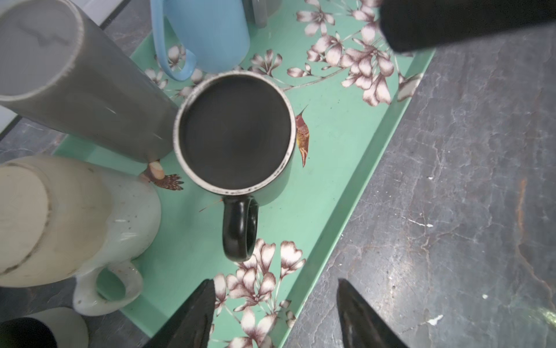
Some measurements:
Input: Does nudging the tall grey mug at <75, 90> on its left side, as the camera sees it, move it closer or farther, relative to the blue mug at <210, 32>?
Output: Closer
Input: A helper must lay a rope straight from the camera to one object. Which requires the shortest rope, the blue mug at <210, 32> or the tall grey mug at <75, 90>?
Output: The tall grey mug
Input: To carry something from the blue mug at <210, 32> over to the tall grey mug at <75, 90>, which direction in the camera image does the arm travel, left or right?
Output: Left
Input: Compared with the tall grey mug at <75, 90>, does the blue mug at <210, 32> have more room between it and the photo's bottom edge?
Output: Yes
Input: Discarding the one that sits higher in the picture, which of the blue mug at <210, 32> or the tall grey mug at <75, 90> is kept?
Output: The tall grey mug
